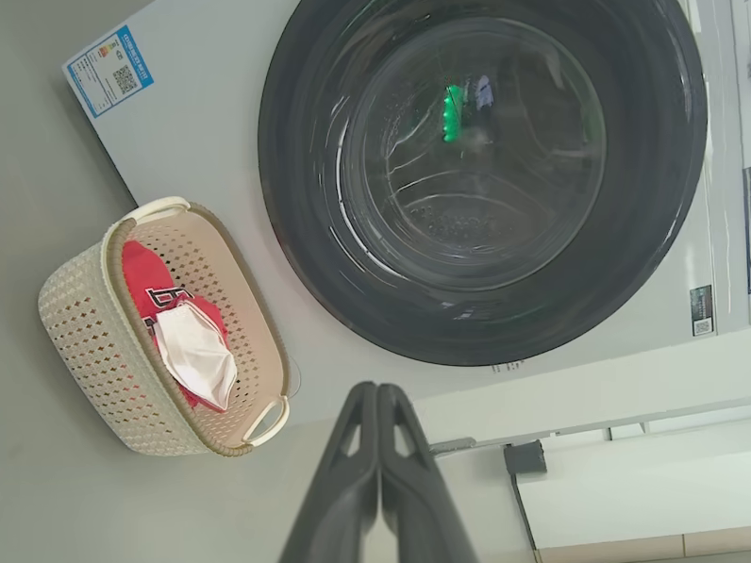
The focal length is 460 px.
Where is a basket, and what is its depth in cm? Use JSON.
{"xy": [102, 339], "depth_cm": 42.7}
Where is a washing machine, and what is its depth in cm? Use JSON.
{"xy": [505, 165], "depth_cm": 52.7}
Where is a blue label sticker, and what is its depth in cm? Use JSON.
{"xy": [110, 75], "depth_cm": 52.1}
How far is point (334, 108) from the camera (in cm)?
50.6
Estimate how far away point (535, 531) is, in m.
3.56
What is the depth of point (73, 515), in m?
0.46
